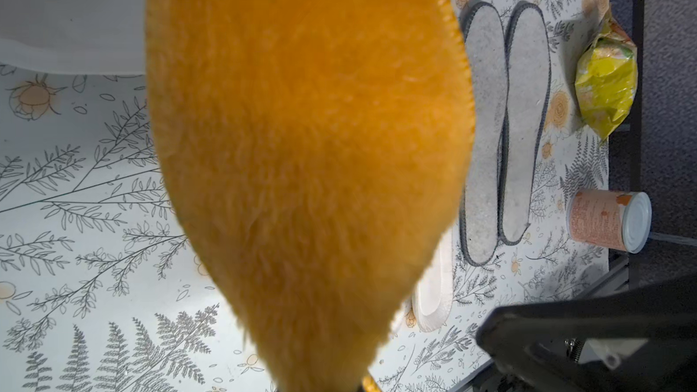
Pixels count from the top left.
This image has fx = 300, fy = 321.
Measured end to end, the yellow snack bag is approximately 14.3 cm.
By my estimate, the yellow snack bag is 35.4 cm from the camera.
